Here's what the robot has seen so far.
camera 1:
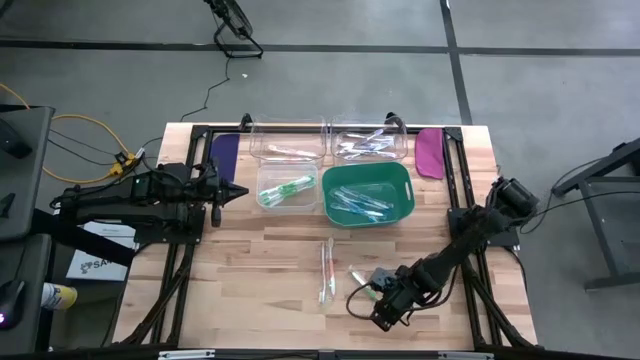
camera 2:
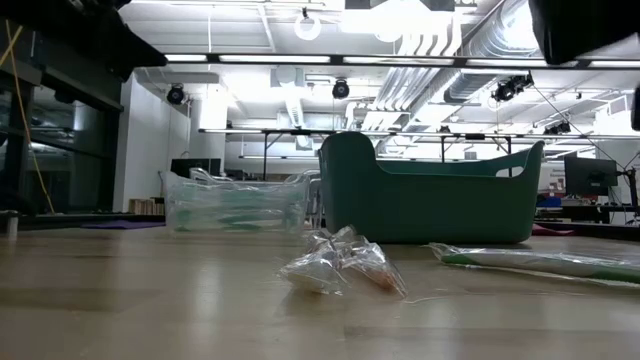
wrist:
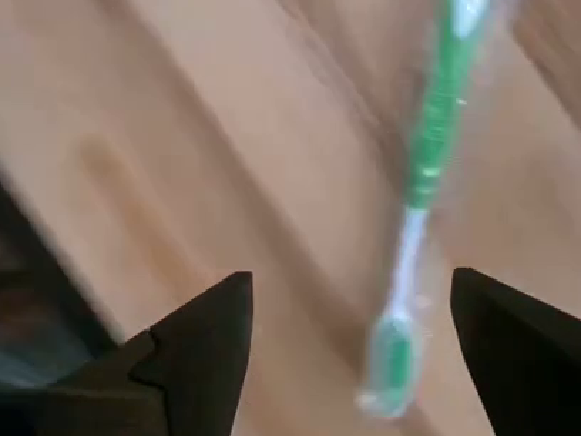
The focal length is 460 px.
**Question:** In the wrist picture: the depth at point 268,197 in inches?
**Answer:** 6.3 in.

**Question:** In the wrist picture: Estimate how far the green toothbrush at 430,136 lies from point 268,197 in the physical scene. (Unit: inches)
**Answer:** It's about 2.3 in.

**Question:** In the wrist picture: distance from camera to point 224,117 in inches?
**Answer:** The depth is 6.3 in.

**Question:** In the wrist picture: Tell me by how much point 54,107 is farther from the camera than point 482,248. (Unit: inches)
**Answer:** Approximately 1.9 in.

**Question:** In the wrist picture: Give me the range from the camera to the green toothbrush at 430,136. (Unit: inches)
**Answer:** Roughly 5.3 in.

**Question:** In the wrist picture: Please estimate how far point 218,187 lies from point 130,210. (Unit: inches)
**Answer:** The distance is about 1.6 in.

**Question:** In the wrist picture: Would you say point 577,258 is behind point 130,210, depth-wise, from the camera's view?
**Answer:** No

